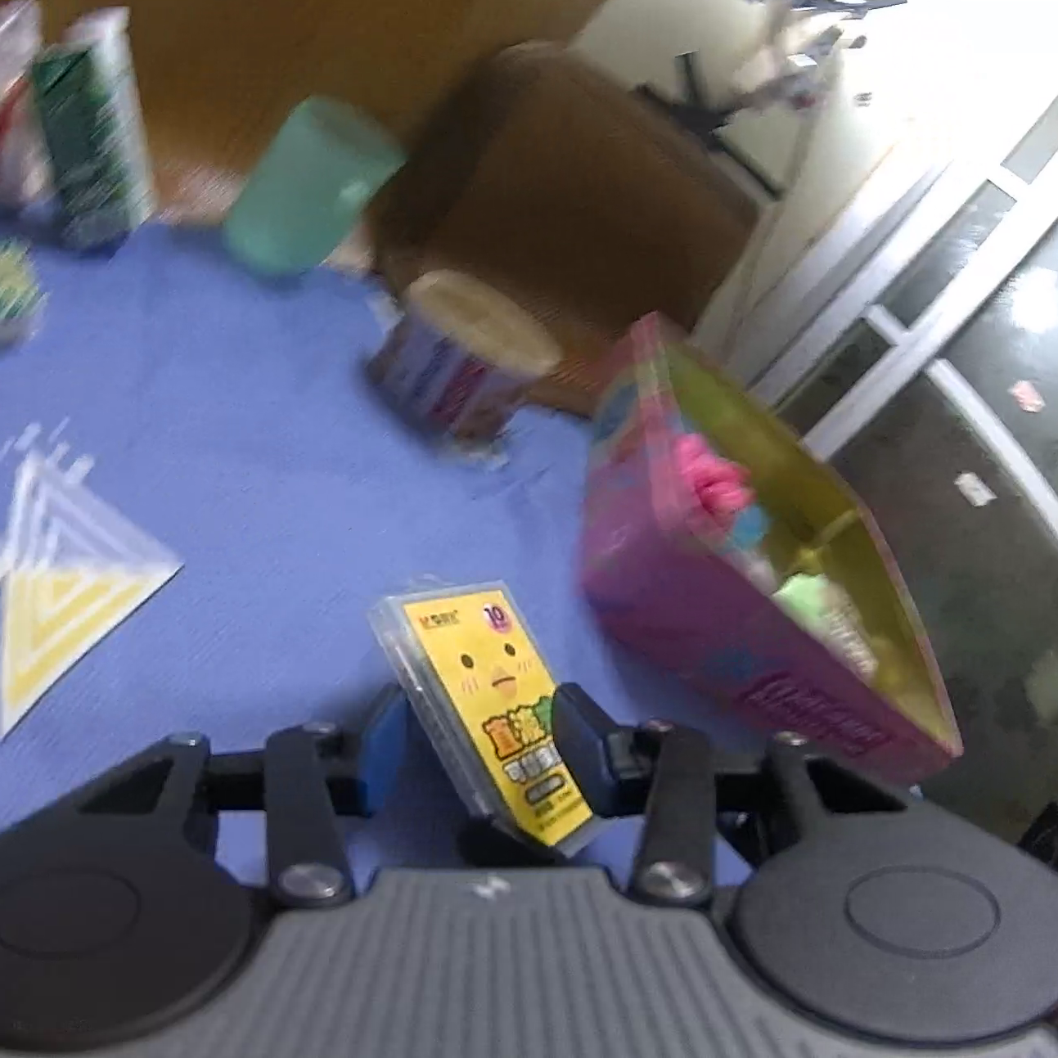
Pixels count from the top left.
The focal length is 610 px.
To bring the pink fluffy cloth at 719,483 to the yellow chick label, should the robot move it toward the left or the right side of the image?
left

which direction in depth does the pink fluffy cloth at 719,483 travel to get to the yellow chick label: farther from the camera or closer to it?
closer

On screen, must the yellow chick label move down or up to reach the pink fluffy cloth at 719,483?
up

